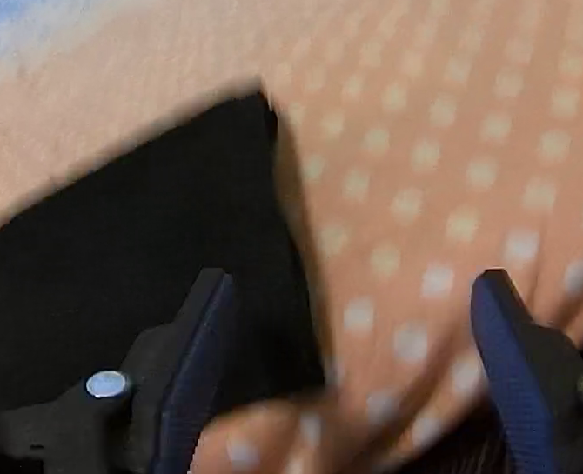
Which is the far one, the blanket @ (517, 80) or the point at (84, 9)?
point at (84, 9)
At what distance from the camera does the point at (150, 100) appear in meters? Digits only.
0.289
Is the point at (576, 436) less than 0.03 meters away from where the picture was taken? (Y/N)
N
Which of the two, the point at (184, 31) or the point at (437, 336), is further from the camera?
point at (184, 31)
